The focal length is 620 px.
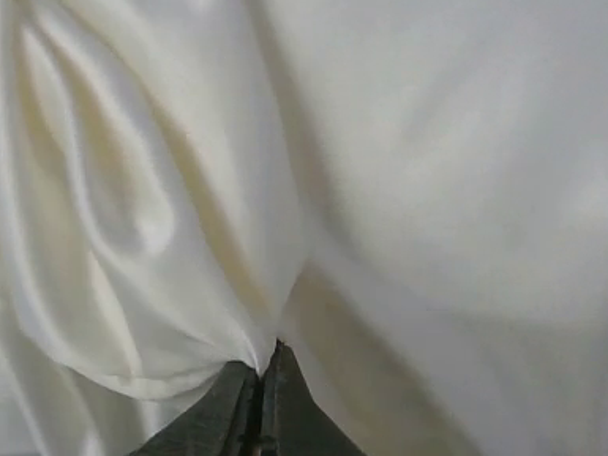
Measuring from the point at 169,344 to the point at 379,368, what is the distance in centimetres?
6.6

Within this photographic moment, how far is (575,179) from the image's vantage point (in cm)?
17.8

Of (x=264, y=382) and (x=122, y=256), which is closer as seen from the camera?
(x=264, y=382)

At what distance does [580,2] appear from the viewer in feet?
0.57

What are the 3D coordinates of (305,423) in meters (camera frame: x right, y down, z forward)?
(0.000, 0.030, 0.092)

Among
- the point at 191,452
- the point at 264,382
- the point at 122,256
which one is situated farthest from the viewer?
the point at 122,256

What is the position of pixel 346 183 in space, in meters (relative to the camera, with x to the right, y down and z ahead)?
(0.012, -0.012, 0.180)

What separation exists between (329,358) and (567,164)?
8.8 centimetres

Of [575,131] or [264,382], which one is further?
[575,131]

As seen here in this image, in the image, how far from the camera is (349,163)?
0.588 feet

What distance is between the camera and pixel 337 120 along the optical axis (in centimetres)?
17.9

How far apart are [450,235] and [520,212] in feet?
0.07

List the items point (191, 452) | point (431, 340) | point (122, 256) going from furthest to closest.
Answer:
point (431, 340) > point (122, 256) > point (191, 452)

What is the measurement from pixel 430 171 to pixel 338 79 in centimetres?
3.6

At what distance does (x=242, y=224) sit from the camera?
0.527 ft

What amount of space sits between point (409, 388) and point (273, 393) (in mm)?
96

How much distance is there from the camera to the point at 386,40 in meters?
0.18

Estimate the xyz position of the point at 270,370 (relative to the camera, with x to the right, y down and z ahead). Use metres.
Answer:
(-0.007, 0.028, 0.121)

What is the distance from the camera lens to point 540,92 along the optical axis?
0.581 ft

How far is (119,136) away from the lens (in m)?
0.17

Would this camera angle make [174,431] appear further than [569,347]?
No

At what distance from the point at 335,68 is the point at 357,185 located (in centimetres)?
3.3

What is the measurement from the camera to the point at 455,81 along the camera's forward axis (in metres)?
0.18
